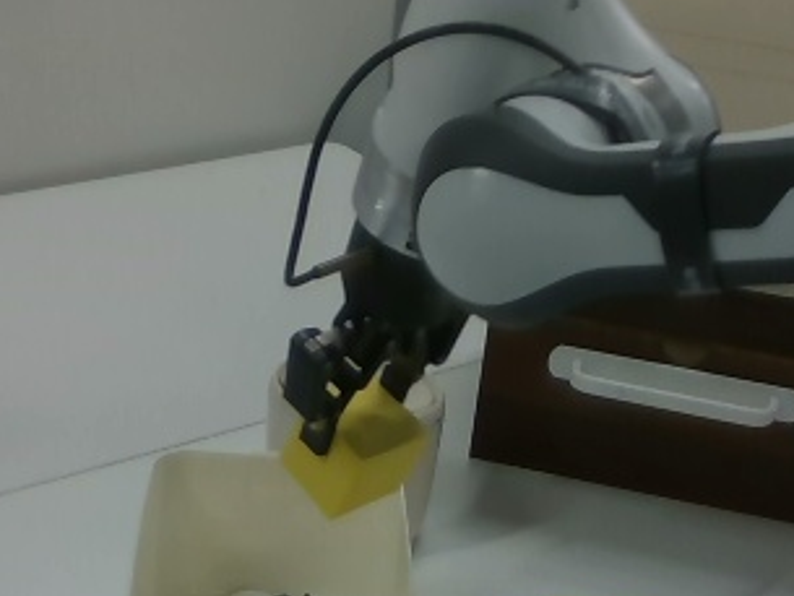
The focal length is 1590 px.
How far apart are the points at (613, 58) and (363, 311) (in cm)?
22.0
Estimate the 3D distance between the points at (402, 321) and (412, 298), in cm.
1.8
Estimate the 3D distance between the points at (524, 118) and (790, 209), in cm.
13.5
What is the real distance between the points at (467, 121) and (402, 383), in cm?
31.3
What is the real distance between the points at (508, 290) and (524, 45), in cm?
13.6
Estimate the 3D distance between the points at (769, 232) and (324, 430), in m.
0.394
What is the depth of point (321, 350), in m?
0.918
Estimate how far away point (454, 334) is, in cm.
100.9
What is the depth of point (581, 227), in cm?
69.6
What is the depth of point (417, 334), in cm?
96.0
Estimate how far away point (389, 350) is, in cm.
94.8
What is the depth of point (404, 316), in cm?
91.2
